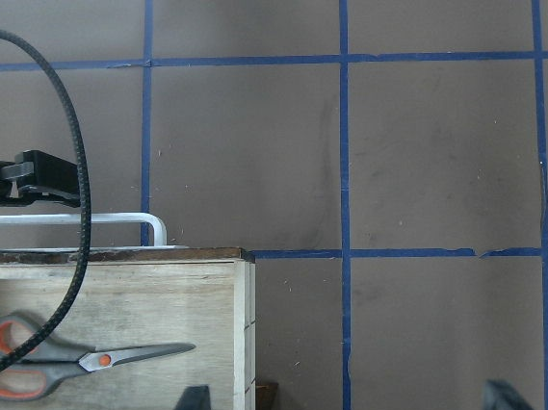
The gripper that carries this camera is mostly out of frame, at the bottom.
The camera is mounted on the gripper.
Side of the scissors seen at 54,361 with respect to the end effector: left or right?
Left
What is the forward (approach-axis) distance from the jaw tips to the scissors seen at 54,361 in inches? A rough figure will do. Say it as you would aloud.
Nine inches
